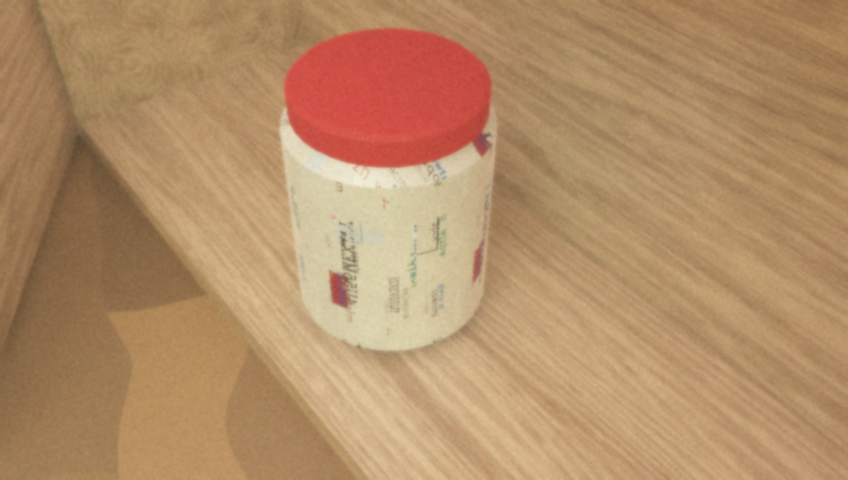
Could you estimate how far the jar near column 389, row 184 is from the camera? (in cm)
29.9cm

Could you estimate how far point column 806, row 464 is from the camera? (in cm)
32.9cm

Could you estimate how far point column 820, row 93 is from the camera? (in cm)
27.6cm

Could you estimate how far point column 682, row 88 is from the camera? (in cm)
32.1cm

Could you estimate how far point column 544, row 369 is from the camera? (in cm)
36.3cm

